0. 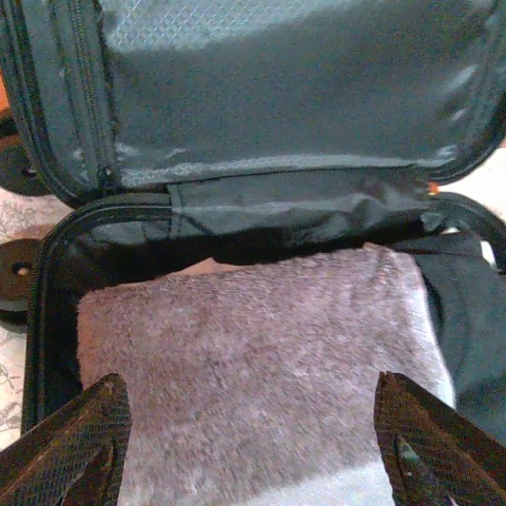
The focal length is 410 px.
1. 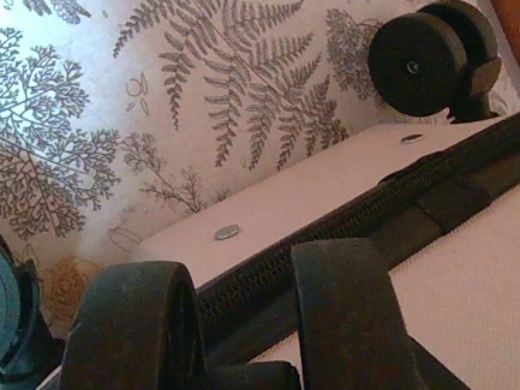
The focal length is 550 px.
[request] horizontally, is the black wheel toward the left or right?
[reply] right
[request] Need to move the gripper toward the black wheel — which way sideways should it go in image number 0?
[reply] left
